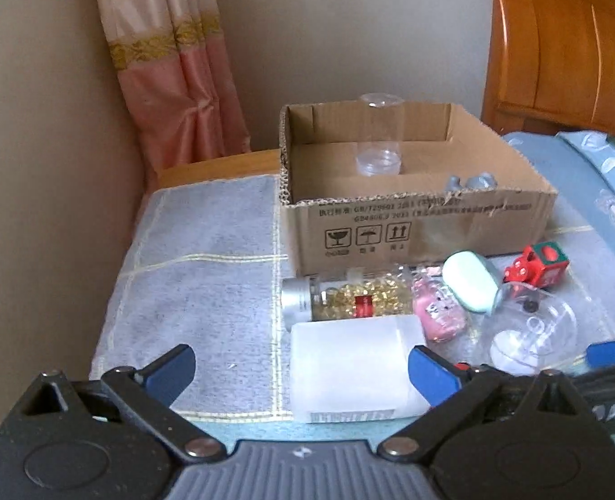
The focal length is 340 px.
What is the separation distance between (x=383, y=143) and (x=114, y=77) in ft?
1.841

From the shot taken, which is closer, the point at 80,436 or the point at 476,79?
the point at 80,436

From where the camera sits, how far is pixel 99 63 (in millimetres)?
482

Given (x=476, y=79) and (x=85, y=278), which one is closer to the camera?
(x=85, y=278)

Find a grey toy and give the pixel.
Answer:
(470,181)

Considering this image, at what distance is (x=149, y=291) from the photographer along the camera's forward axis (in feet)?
0.911

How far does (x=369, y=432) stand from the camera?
0.609 ft

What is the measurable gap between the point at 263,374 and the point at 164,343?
0.083m

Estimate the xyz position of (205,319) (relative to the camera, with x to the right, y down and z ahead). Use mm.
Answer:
(-81, 54, 255)

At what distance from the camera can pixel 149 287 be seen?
0.281 metres

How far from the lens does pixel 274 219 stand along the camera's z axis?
0.342m

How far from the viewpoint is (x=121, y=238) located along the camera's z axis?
0.608m

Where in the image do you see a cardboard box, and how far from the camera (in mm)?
(413,222), 249 mm

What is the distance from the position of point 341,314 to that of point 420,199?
101 mm

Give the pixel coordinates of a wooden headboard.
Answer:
(577, 47)

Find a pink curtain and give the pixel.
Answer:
[178, 63]

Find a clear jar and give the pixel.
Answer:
[379, 146]

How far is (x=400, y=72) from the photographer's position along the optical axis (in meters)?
0.837

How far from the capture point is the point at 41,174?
0.379 m

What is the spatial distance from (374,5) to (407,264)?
0.795 metres

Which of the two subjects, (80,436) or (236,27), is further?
(236,27)

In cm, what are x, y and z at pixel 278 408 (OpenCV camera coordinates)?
(-1.8, 10.3, 20.1)

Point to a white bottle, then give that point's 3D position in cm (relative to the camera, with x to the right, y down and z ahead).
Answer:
(351,372), at (2.4, 6.8, 17.8)
